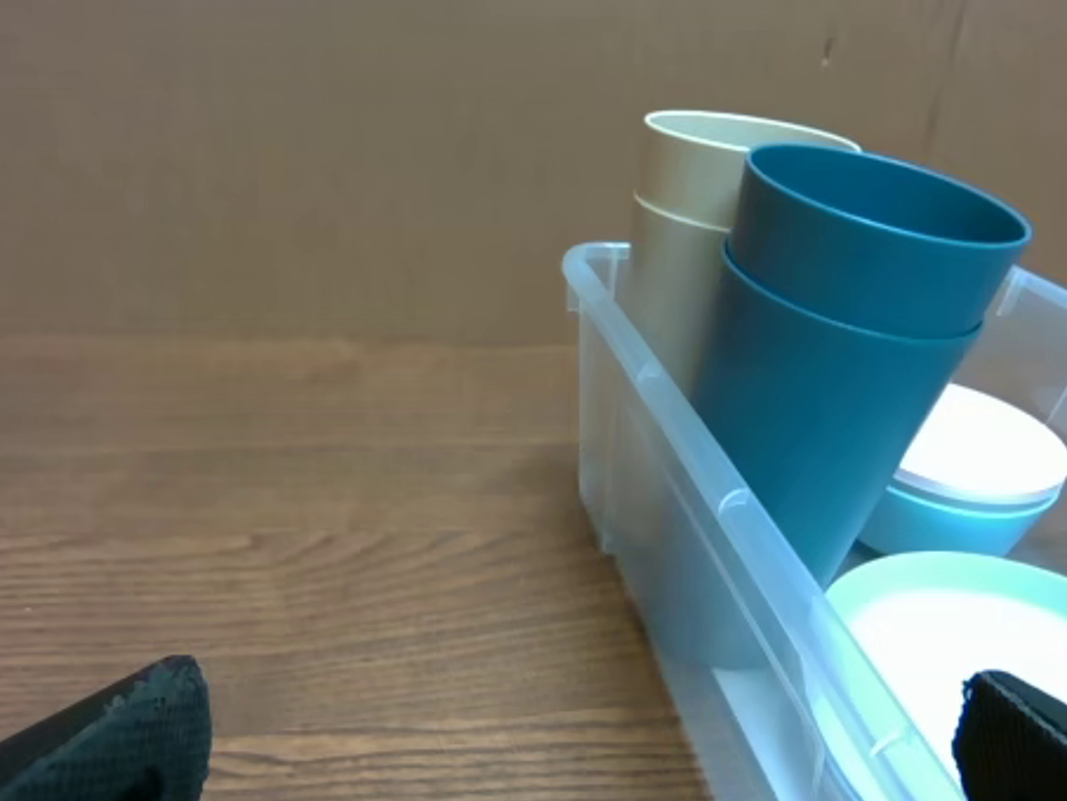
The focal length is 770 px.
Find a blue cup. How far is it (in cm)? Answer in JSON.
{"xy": [872, 239], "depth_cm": 21.1}
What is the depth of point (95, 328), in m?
0.568
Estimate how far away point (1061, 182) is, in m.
0.631
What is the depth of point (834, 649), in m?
0.171
